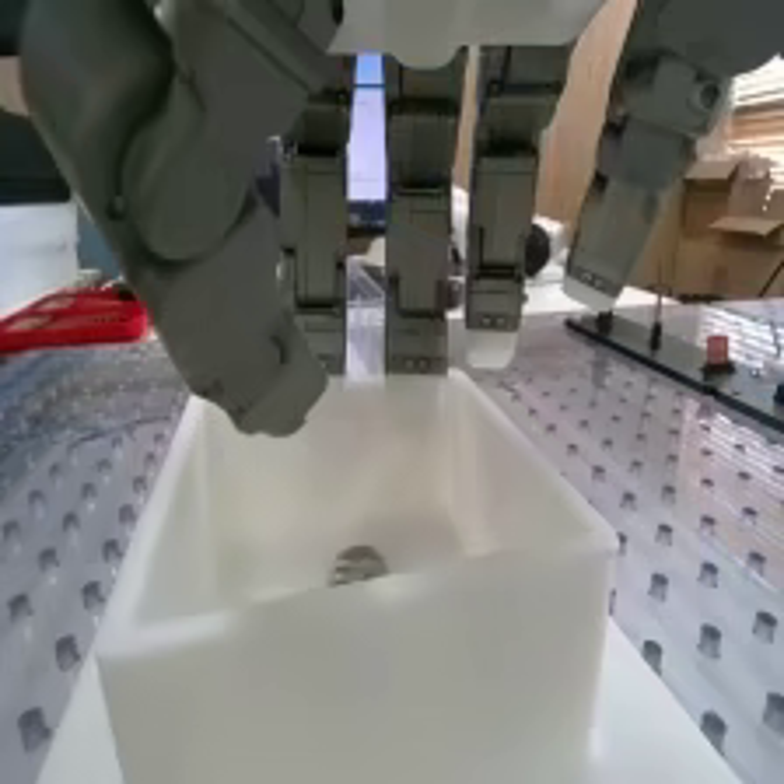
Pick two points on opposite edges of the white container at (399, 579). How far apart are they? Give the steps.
Physical size ≈ 10.8 cm
Opposite edges: (120, 579), (610, 579)
Apparent size = 610 - 120 = 490 px
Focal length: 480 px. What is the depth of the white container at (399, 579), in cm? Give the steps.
Depth = focal length · physical size / apparent size = 480 · 10.8 / 490 = 10.6 cm
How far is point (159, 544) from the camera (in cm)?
11.4
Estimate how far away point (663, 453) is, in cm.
28.5
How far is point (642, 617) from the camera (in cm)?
17.6
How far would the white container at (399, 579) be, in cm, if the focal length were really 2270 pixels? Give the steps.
Depth = focal length · physical size / apparent size = 2270 · 10.8 / 490 = 50.0 cm
